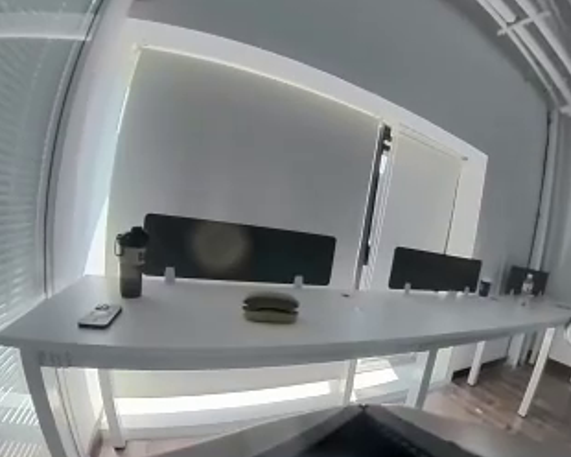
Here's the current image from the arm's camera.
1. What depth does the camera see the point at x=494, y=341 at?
200cm.
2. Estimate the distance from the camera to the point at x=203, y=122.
131cm.
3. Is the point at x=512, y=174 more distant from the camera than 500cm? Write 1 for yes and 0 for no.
0
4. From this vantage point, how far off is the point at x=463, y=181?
188cm.
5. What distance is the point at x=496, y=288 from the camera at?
186cm.
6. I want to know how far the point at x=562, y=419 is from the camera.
103cm.
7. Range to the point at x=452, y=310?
112cm.
